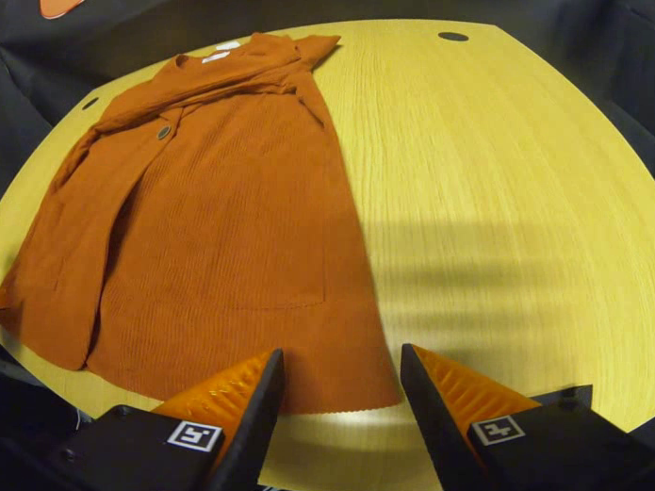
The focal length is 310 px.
From the viewpoint of this photo, the spot at (344,215) is 0.208 m away.
When the spot at (348,433) and the spot at (180,213) are compared by camera distance, the farther is the spot at (180,213).
The spot at (408,404) appears at a camera distance of 0.139 m.
In the real scene, the spot at (454,174) and the spot at (180,213) are separated by 0.222 m, point to point.
The straight-line distance between the spot at (348,433) and the spot at (408,404) is 0.037 m.
